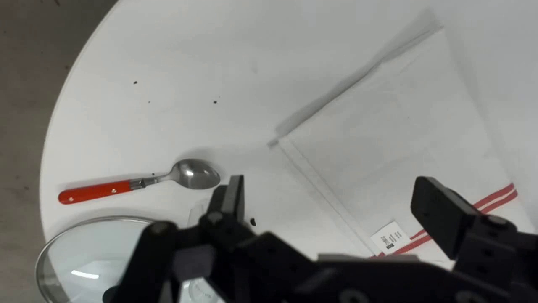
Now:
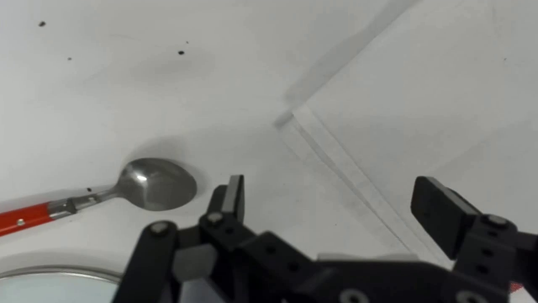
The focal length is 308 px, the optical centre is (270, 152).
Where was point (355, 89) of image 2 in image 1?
[318, 128]
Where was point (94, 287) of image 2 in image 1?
hidden
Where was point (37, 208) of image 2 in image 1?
[123, 183]
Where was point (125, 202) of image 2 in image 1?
[174, 183]
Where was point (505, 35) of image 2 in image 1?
[410, 104]
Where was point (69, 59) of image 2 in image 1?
[148, 102]
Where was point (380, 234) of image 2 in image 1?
[329, 211]
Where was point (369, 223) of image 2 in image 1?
[323, 204]
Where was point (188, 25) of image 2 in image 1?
[221, 88]
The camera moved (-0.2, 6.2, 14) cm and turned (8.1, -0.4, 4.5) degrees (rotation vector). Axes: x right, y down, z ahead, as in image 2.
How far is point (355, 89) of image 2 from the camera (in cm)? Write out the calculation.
In image 1: (318, 128)
Lens distortion: small
With the camera's turn undone = (318, 128) rotated by (-8.1, 0.4, -4.5) degrees = (320, 168)
Disparity in y = 168 - 89 = 79 px
Pixels from centre = 168 - 152 = 16 px
Depth = (focal length · move down - pixels from centre · move ahead) / disparity = (308 · 6.2 - 16 · 14) / 79 = (1909.6 - 224) / 79 = 1685.6 / 79 = 21.3 cm
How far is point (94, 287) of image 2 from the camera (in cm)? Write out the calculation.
In image 1: hidden, so can't triangulate
Estimated depth ≈ 25.0 cm
